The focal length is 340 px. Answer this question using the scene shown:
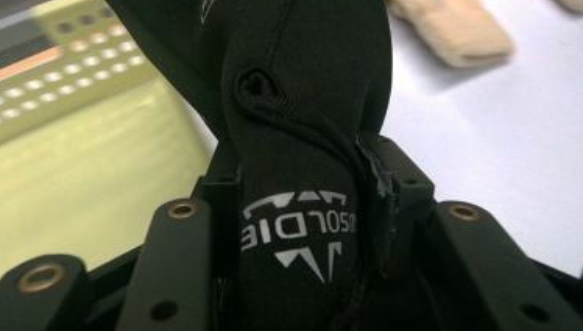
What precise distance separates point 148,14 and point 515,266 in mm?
130

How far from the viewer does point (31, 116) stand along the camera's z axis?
0.856 feet

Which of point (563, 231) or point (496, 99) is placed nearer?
point (563, 231)

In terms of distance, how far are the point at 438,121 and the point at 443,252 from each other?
224 mm

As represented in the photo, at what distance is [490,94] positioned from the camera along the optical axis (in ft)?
0.92

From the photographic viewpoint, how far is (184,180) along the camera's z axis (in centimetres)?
25.0

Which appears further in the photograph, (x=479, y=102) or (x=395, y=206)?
(x=479, y=102)

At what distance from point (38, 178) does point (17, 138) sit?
0.04 metres

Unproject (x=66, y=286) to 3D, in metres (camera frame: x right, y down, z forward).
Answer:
(-0.037, 0.020, 0.055)

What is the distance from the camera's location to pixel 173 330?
48mm

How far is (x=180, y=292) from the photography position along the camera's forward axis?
54 millimetres

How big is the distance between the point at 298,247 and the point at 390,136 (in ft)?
0.70

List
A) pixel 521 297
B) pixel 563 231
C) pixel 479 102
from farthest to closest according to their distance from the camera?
pixel 479 102
pixel 563 231
pixel 521 297

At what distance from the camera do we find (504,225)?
23.4 centimetres

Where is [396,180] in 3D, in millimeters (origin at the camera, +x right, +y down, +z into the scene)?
(25, 4, 81)

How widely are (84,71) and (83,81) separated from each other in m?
0.01

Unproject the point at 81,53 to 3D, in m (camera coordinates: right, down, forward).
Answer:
(-0.155, -0.082, 0.245)

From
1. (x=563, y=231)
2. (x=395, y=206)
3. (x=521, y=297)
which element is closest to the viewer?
(x=521, y=297)

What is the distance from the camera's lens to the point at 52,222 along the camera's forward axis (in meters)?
0.24

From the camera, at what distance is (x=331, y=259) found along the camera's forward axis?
7.1 centimetres

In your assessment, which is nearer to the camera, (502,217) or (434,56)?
(502,217)

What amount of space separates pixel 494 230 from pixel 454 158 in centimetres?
20.1

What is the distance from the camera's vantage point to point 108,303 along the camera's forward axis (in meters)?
0.06
